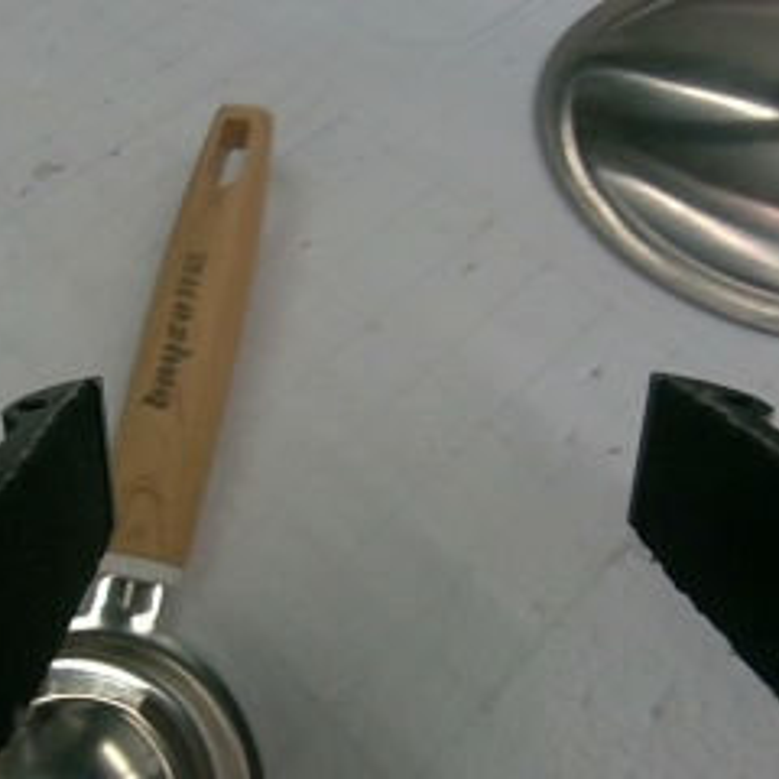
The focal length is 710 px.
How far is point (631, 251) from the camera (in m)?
0.187
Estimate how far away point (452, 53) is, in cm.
22.9
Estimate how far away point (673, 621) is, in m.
0.147
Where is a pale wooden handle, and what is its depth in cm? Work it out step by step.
Pixel: (189, 335)
Edge pixels: (148, 322), (237, 342)
Size in pixels = √((237 − 148)² + (342 − 322)²) = 91 px
True size ≈ 2.1 cm
Depth = focal length × true size / size in pixels = 710 × 2.1 / 91 = 16.4 cm
